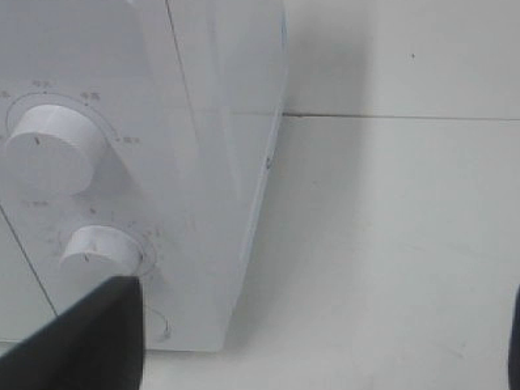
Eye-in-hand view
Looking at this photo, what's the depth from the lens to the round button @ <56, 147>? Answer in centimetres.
26.9
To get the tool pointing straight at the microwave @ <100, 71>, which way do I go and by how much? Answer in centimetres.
left 8.9, then up 1.0
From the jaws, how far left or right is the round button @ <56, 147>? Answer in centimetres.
left 10.9
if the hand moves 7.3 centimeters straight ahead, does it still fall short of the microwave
yes
